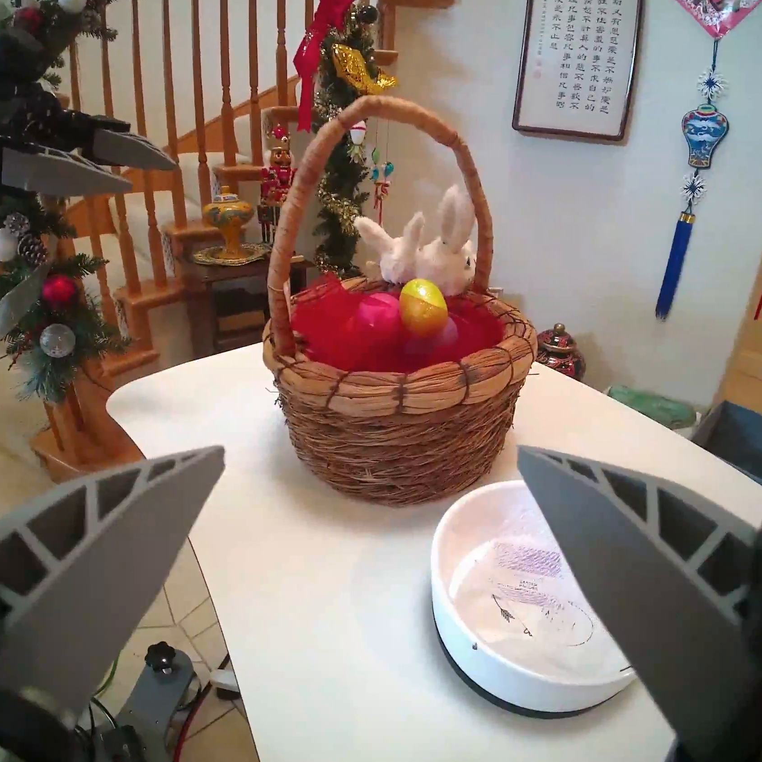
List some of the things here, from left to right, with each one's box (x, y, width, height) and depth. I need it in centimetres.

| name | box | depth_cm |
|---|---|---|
| yellow ceramic vase | [202, 193, 52, 68] | 122.8 |
| red nutcracker figurine | [258, 126, 37, 119] | 119.1 |
| brown wicker basket | [263, 96, 274, 410] | 29.8 |
| christmas garland | [313, 5, 68, 273] | 135.5 |
| white plush bunny | [354, 212, 71, 72] | 43.9 |
| pink plastic egg | [356, 293, 44, 42] | 32.6 |
| yellow plastic egg | [400, 278, 48, 60] | 30.9 |
| white plush bunny | [414, 185, 61, 111] | 42.1 |
| white round bowl | [431, 480, 204, 235] | 24.3 |
| blue tassel hanging ornament | [655, 39, 74, 281] | 110.9 |

